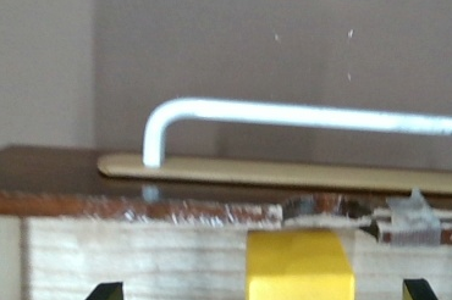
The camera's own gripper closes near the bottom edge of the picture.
How far forward until the jaws are level with the yellow block at x=298, y=271?
Answer: 1.8 inches
Is the yellow block at x=298, y=271 left or right of the gripper, and by how much?
Answer: right: 0.5 inches
After a 1.1 inches push forward along its pointing axis, is the end effector still shy of the handle? (yes/no)
Answer: yes
how much do we shift the wrist sideways to center the fingers on the handle
Answer: left: 1.4 inches
Vertically, in the gripper's view, how far is the handle from the jaws' center line?
Answer: up: 2.3 inches
